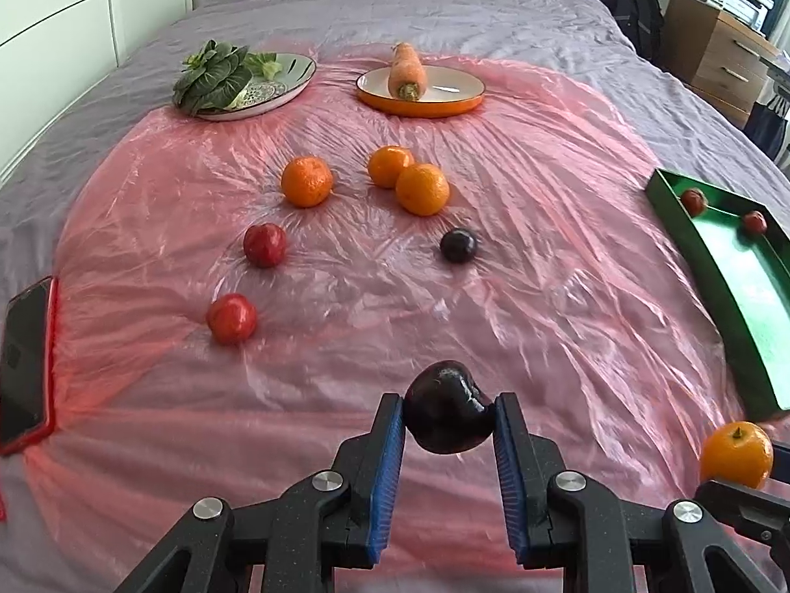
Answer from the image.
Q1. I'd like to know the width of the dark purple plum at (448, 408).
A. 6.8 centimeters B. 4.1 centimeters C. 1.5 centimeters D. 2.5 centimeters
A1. D

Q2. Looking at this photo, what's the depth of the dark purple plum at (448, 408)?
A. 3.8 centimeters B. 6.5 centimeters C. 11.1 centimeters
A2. C

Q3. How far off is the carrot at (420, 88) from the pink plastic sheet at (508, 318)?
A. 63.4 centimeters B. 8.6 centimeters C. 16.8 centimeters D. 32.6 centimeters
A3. D

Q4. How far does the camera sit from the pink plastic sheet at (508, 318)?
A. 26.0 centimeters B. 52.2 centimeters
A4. A

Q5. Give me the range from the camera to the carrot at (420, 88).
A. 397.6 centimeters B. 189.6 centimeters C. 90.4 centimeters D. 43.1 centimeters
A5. D

